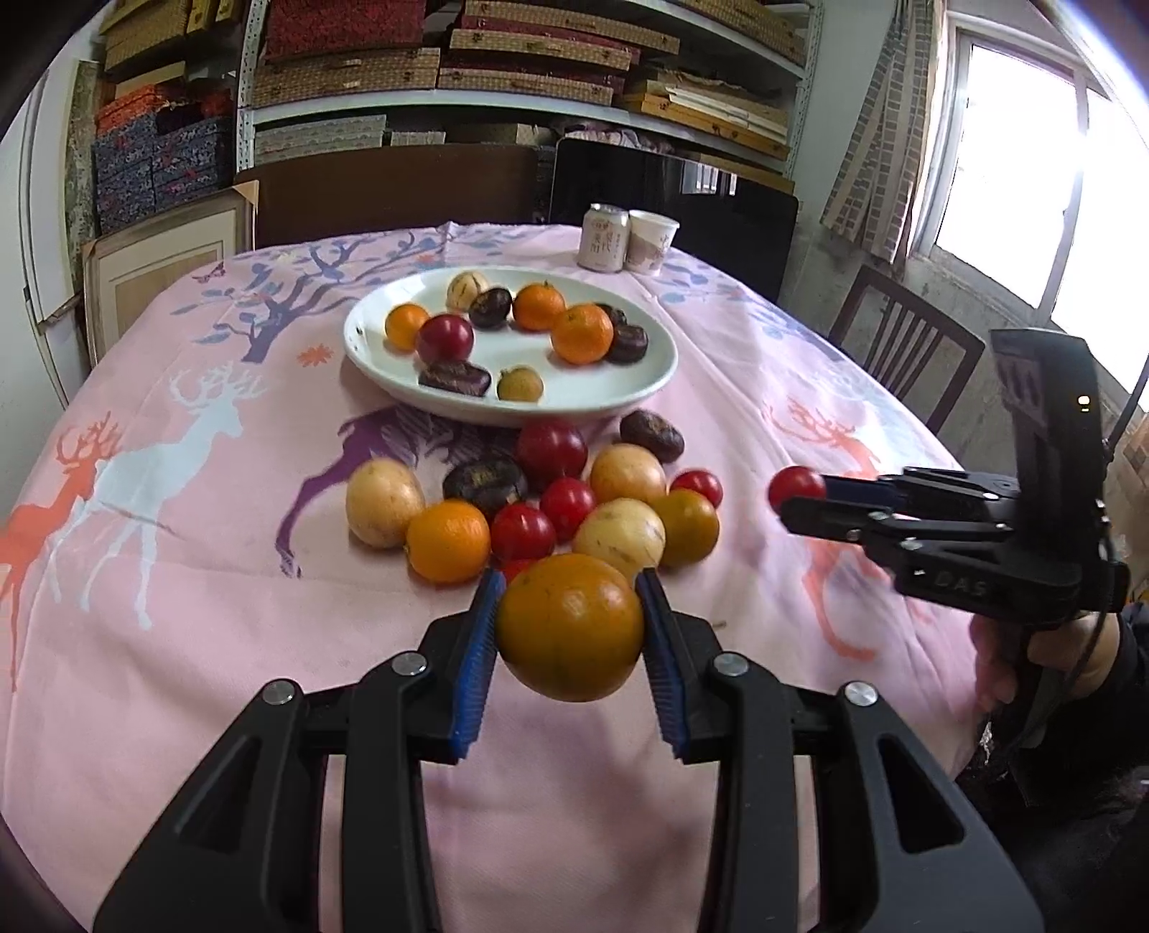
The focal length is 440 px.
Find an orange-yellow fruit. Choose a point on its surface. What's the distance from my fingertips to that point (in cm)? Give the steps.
Where the fingertips would meet: at (567, 588), depth ~ 13.1 cm
Orange-yellow fruit: at (571, 629), depth ~ 9.5 cm
Forward = object depth - fingertip depth = 9.5 - 13.1 = -3.6 cm
Right of the fingertips ~ 0.1 cm
Down from the fingertips ~ 0.0 cm
Distance = sqrt(forward**2 + right**2 + down**2) = sqrt((-3.6)**2 + 0.1**2 + 0.0**2) = 3.6 cm
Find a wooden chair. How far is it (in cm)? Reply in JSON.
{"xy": [905, 352], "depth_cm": 75.7}
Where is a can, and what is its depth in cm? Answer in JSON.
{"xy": [602, 237], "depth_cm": 53.3}
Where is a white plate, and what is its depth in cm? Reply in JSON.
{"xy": [518, 415], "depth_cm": 24.1}
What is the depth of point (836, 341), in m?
0.884
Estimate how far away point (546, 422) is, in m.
0.235
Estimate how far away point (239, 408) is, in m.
0.249
